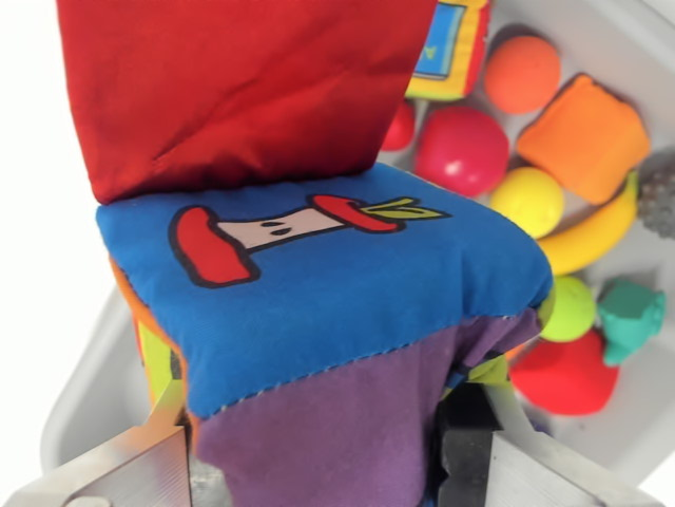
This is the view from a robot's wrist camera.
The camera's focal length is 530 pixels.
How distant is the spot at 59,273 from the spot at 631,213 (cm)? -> 54.0
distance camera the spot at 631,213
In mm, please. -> 483
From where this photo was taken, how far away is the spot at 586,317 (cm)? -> 48.5
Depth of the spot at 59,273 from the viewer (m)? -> 0.525
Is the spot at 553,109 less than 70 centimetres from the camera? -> Yes
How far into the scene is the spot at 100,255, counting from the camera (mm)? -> 519
